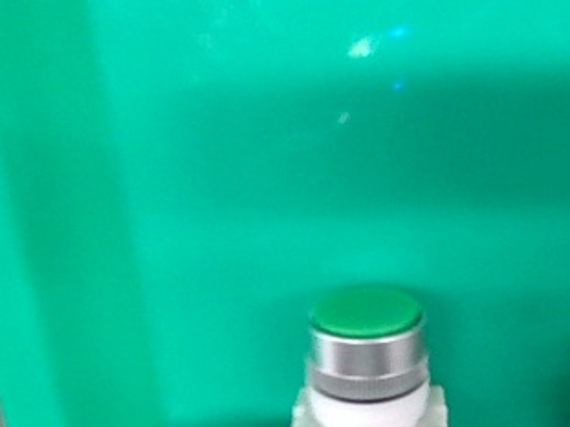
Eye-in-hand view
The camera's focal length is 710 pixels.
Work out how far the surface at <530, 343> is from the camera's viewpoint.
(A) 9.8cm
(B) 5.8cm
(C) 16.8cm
(C) 16.8cm
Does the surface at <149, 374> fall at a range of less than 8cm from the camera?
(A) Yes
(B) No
(B) No
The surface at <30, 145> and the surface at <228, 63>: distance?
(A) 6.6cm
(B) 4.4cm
(B) 4.4cm
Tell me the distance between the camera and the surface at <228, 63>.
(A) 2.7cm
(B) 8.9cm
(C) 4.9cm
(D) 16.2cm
(D) 16.2cm
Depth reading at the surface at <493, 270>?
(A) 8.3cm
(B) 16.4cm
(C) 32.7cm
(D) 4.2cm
(B) 16.4cm
